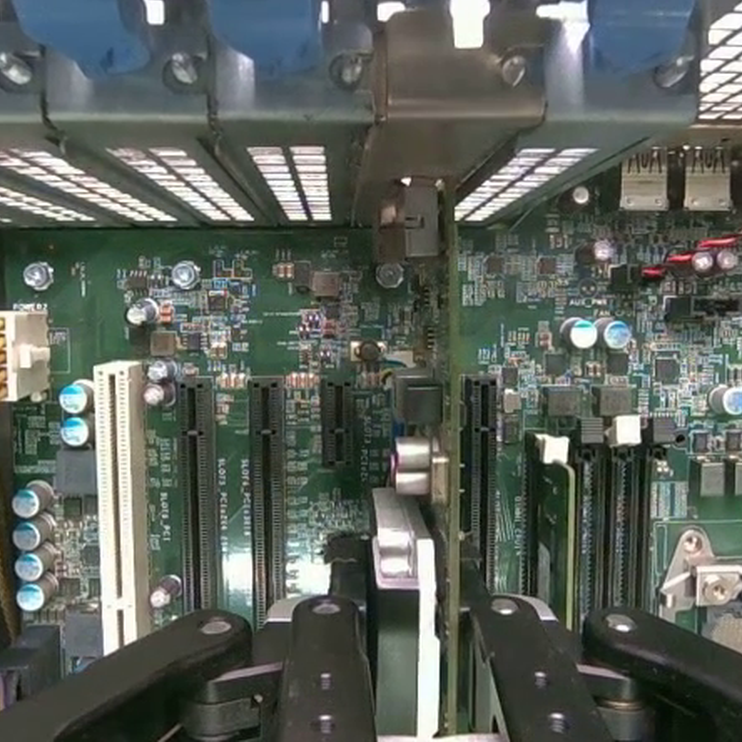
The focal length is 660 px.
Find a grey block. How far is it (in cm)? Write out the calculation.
Pixel: (76, 465)
Edge pixels: (75, 450), (75, 495)
Span in pixels = 495 - 450 = 45 px
Real span ≈ 1.3 cm
Depth = focal length × real span / span in pixels = 660 × 1.3 / 45 = 19.1 cm
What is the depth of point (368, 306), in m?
0.19
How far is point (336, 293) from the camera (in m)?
0.19
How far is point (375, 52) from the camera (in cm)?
8.1
